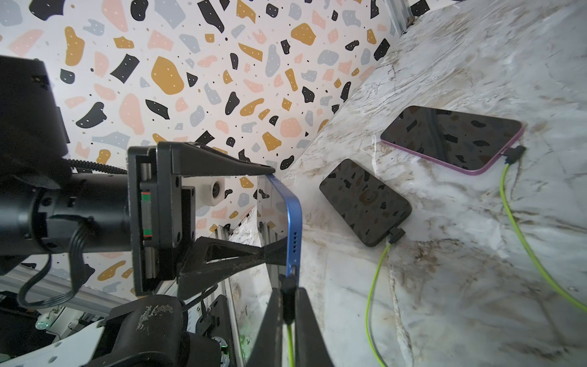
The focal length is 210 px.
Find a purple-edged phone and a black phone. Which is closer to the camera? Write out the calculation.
Purple-edged phone: pixel (451, 140), depth ≈ 25.1 cm
Black phone: pixel (365, 203), depth ≈ 28.2 cm
Depths: 25.1 < 28.2
Closer to the camera: purple-edged phone
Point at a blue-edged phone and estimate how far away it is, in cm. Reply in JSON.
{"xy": [293, 228], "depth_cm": 9.8}
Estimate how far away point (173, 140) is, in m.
0.466
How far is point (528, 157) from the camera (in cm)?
19.7
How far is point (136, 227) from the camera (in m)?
0.138
